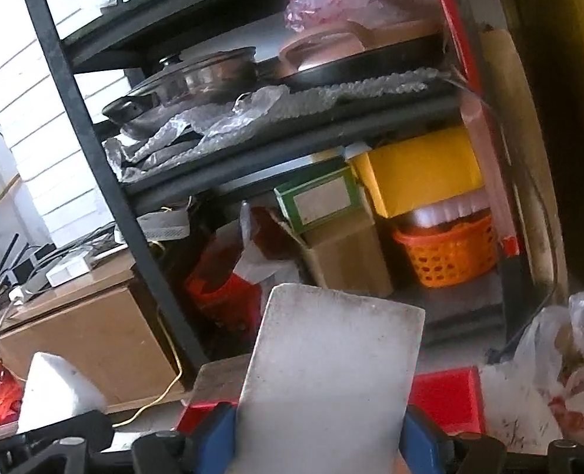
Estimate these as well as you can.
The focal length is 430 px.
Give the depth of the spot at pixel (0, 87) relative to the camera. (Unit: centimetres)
90.5
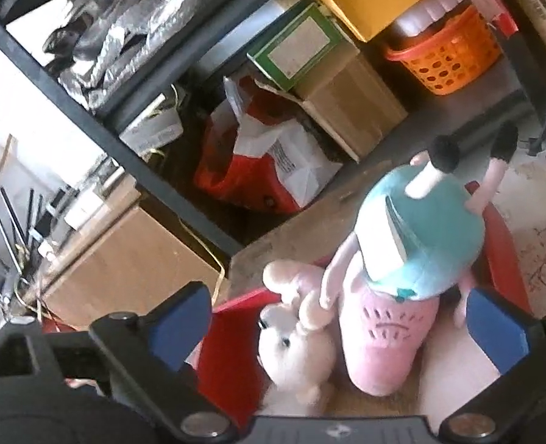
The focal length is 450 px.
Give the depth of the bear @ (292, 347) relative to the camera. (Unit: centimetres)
33.4
